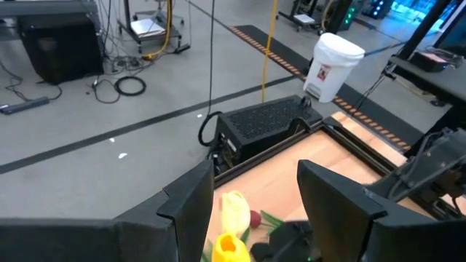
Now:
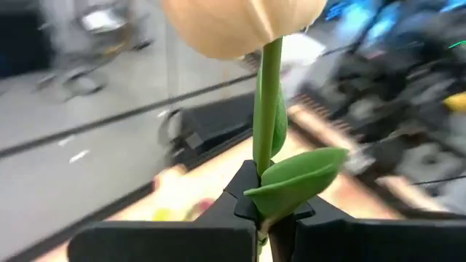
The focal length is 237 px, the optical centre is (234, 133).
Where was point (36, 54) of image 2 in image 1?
[90, 59]
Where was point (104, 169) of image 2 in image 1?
[145, 168]
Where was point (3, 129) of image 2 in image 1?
[62, 127]
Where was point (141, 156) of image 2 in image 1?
[179, 156]
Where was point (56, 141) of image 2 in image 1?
[105, 140]
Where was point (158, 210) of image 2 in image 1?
hidden
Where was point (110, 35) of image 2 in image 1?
[153, 39]
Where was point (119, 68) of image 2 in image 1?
[160, 71]
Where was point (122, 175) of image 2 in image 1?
[162, 174]
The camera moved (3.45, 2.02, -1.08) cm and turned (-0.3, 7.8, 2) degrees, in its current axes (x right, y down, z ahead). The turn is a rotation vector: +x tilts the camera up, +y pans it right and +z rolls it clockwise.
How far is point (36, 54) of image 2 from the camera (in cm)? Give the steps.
In image 1: (90, 59)
Lens distortion: small
With the camera's turn undone = (90, 59) rotated by (0.3, -7.8, -2) degrees = (38, 56)
Shift in x = 38 - 36 = 2 px, too small to triangulate
Depth by eye ≈ 200.3 cm
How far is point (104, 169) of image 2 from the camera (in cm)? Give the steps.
In image 1: (145, 168)
Lens distortion: small
With the camera's turn undone = (145, 168) rotated by (0.3, -7.8, -2) degrees = (107, 173)
Shift in y = 173 - 169 = 4 px, too small to triangulate
Depth by eye ≈ 156.1 cm
